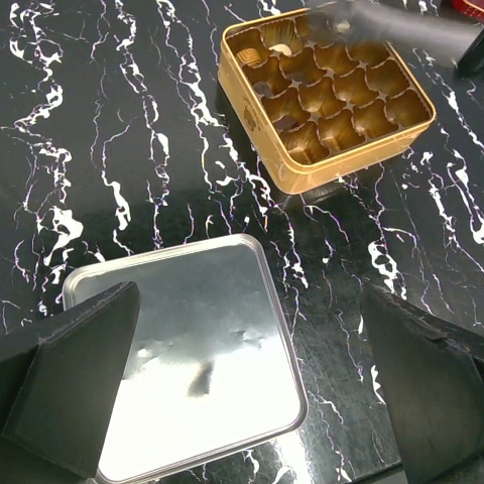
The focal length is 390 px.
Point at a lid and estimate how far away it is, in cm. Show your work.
Location: (210, 387)
Endpoints: (160, 250), (206, 460)
Size in the image = √((206 - 160)² + (460 - 250)²) = 215 px
True size ≈ 18.9 cm
Depth = focal length × true size / size in the image = 390 × 18.9 / 215 = 34.3 cm
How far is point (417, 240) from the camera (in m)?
0.43
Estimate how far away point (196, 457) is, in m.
0.33
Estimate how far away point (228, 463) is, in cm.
32.8
